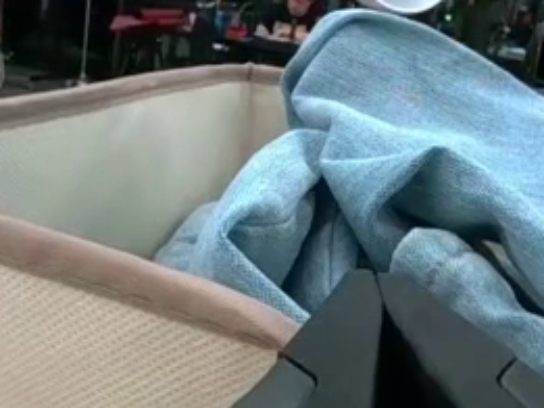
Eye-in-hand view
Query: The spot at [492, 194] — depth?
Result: 19.8 cm
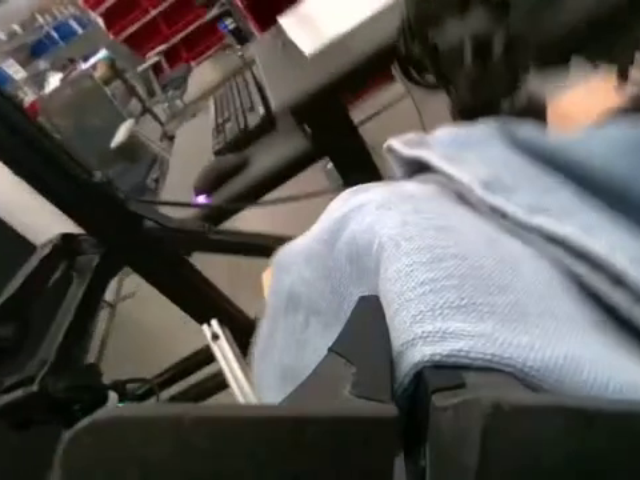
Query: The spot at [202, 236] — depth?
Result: 44.7 cm
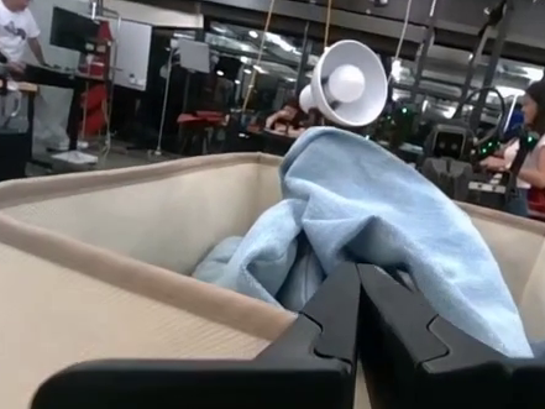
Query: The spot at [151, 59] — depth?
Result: 440.4 cm
